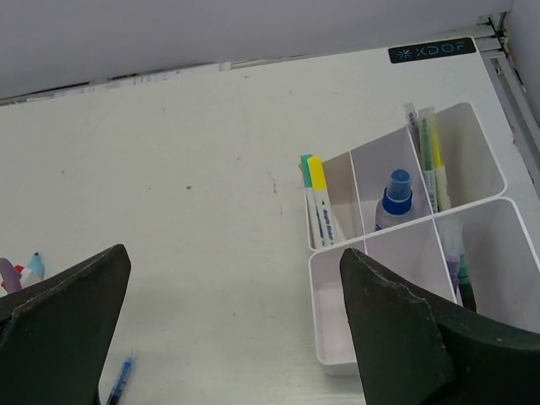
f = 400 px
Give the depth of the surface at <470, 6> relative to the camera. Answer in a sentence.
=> In camera coordinates, the surface at <470, 6> has a depth of 577 millimetres.
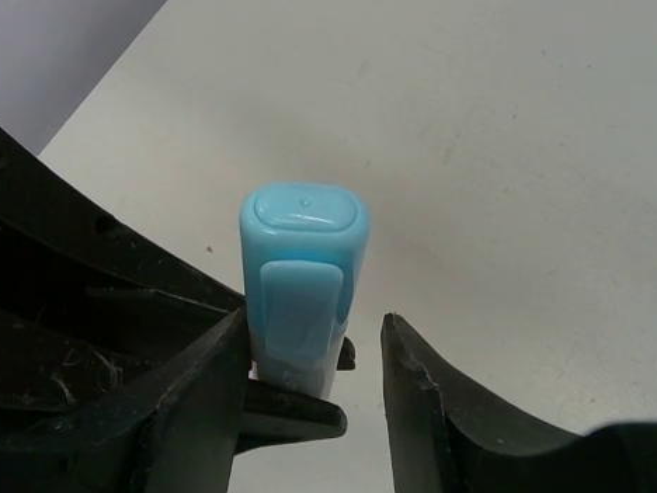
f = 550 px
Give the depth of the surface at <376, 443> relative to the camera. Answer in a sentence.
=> In camera coordinates, the surface at <376, 443> has a depth of 378 millimetres.
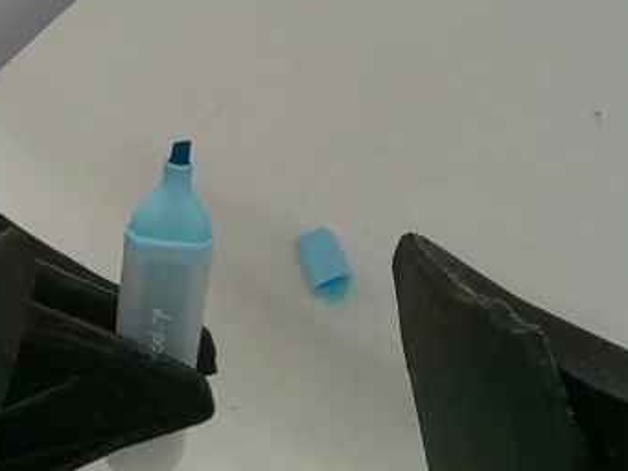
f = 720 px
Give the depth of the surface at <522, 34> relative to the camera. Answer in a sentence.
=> In camera coordinates, the surface at <522, 34> has a depth of 525 millimetres.
